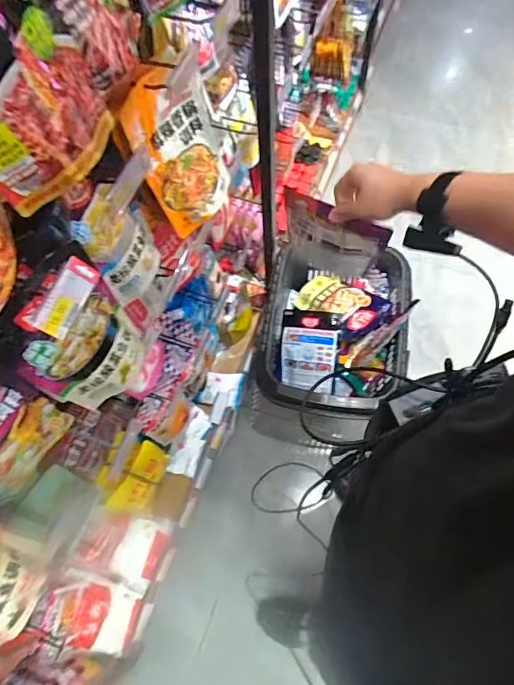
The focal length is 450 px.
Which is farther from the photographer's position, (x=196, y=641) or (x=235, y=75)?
(x=196, y=641)

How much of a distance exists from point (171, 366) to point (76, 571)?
0.569 meters

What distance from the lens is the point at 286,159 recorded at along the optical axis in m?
1.546

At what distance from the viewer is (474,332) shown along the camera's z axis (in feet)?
6.171

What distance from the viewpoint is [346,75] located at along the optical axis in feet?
6.347

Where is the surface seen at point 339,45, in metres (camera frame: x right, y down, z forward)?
(0.311, -1.121, 1.694)

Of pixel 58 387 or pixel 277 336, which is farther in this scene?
pixel 277 336

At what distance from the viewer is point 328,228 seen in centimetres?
74.3

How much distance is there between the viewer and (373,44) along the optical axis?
2344 millimetres

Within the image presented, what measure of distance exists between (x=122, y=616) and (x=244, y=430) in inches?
24.76

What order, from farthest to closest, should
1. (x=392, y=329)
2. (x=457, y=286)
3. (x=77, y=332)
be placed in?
(x=457, y=286) > (x=392, y=329) > (x=77, y=332)

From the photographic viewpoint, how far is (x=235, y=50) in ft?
4.109

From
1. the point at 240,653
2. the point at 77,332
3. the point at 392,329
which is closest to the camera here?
the point at 77,332

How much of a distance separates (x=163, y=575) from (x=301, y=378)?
2.281ft

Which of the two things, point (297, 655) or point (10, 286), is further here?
point (297, 655)

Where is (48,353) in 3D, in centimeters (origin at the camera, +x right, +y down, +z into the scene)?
(-28.4, 1.5, 61.2)

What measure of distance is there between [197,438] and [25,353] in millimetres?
858

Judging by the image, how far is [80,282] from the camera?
534 millimetres

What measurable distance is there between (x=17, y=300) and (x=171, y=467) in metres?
0.901

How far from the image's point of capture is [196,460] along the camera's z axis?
1.380 meters

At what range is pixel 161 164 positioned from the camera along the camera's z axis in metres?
0.757

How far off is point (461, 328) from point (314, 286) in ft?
2.620

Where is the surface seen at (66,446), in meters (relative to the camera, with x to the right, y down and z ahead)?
(-0.346, 0.189, 0.817)
